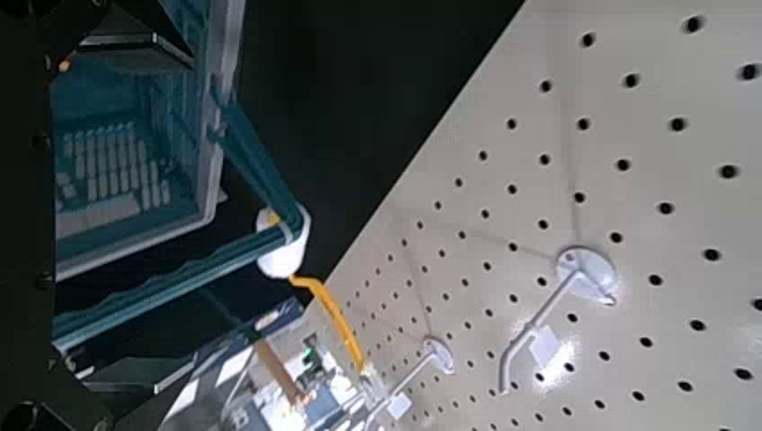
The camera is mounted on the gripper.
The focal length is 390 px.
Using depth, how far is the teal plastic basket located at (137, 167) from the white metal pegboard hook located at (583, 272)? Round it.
~0.41m

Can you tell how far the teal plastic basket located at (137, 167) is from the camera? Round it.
~0.40m

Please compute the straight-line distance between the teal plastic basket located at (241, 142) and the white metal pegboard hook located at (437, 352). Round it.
~0.25m

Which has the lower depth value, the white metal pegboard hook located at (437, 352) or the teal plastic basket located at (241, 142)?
The teal plastic basket

